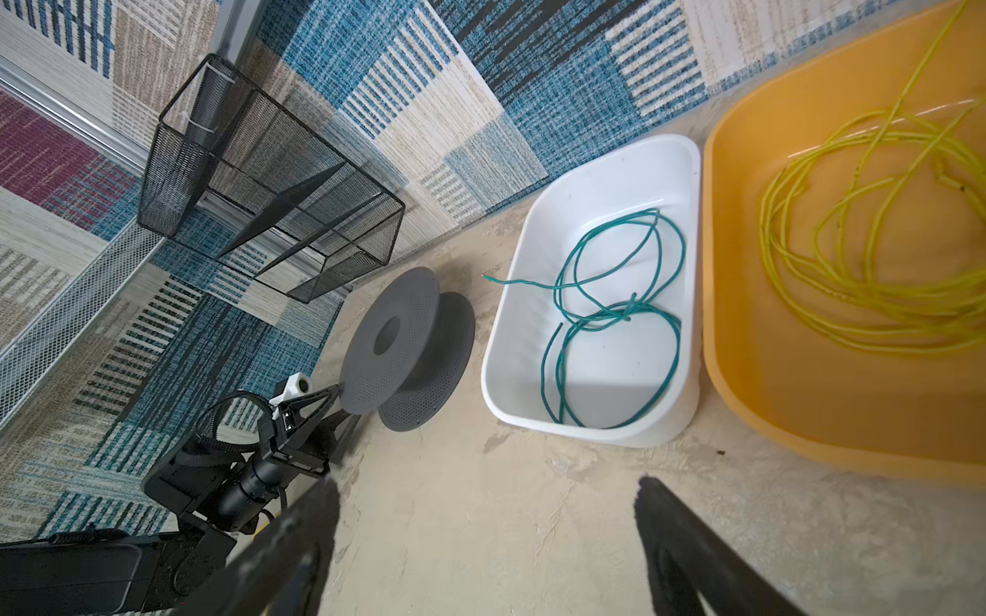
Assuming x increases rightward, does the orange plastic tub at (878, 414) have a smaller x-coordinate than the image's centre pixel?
No
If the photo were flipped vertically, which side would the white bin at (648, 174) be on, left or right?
Right
